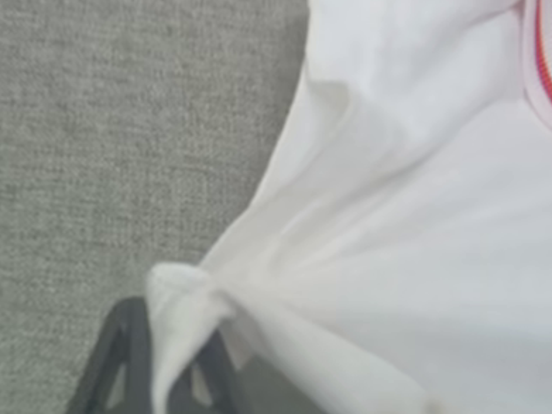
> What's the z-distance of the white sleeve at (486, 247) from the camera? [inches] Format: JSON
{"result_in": 5.6}
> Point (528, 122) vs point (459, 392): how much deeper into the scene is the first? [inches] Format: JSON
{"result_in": 1.4}
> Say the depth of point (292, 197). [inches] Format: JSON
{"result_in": 5.2}
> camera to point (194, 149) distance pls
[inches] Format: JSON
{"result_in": 5.6}
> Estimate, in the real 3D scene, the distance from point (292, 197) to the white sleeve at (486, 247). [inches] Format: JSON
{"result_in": 1.6}
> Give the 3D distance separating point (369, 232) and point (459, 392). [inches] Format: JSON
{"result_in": 1.3}
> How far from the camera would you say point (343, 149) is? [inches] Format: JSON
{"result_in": 5.4}
